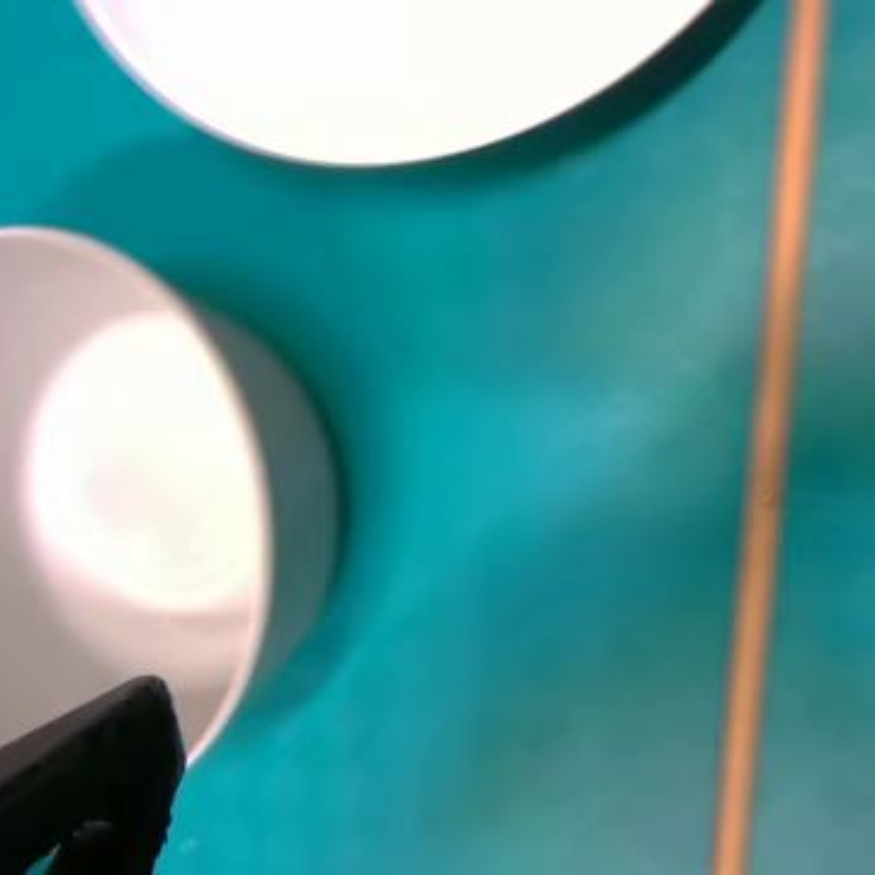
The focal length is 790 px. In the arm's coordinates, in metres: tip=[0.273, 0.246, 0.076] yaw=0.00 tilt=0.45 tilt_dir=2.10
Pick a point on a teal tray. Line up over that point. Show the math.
Teal tray: at (501, 295)
Going straight down, the gripper lands at: (642, 577)
Gap right in the picture ≈ -0.033 m
Gap up in the picture ≈ 0.063 m
Picture right, in the arm's axes = (cos(yaw), sin(yaw)) = (cos(0.00), sin(0.00)) = (1.000, 0.000)
Picture up, in the arm's axes = (-sin(yaw), cos(yaw)) = (0.000, 1.000)
Move = gap right × picture right + gap up × picture up = -0.033 × (1.000, 0.000) + 0.063 × (0.000, 1.000) = (-0.033, 0.063) m
Goal = tip + move = (0.273, 0.246) + (-0.033, 0.063) = (0.240, 0.309) m
Length of the move = √((-0.033)² + 0.063²) = 0.071 m
Already lined up (within 0.02 m)? 0.071 ≥ 0.02, so no
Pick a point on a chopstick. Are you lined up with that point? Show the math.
Chopstick: at (761, 586)
Going straight down, the gripper lands at: (642, 577)
Gap right in the picture ≈ 0.026 m
Gap up in the picture ≈ 0.000 m
Picture right, in the arm's axes = (cos(yaw), sin(yaw)) = (cos(0.00), sin(0.00)) = (1.000, 0.000)
Picture up, in the arm's axes = (-sin(yaw), cos(yaw)) = (0.000, 1.000)
Move = gap right × picture right + gap up × picture up = 0.026 × (1.000, 0.000) + 0.000 × (0.000, 1.000) = (0.026, 0.000) m
Goal = tip + move = (0.273, 0.246) + (0.026, 0.000) = (0.299, 0.246) m
Length of the move = √(0.026² + 0.000²) = 0.026 m
Lined up (within 0.02 m)? 0.026 ≥ 0.02, so no
